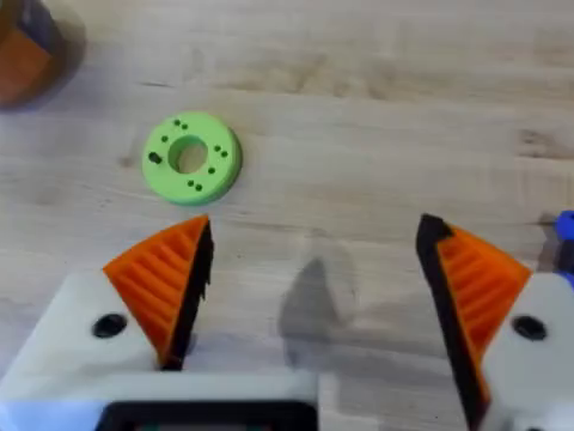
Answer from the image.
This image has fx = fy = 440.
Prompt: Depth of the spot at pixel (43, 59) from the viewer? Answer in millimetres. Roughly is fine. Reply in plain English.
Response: The picture puts the spot at pixel (43, 59) at a depth of 436 millimetres.

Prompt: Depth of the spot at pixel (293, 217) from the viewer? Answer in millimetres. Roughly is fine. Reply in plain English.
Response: The picture puts the spot at pixel (293, 217) at a depth of 395 millimetres.

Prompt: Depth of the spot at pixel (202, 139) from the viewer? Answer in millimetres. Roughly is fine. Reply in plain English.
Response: The picture puts the spot at pixel (202, 139) at a depth of 403 millimetres.

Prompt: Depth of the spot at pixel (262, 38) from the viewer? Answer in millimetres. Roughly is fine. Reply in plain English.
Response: The picture puts the spot at pixel (262, 38) at a depth of 440 millimetres.

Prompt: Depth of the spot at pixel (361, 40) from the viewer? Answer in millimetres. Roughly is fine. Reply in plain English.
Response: The picture puts the spot at pixel (361, 40) at a depth of 423 millimetres.

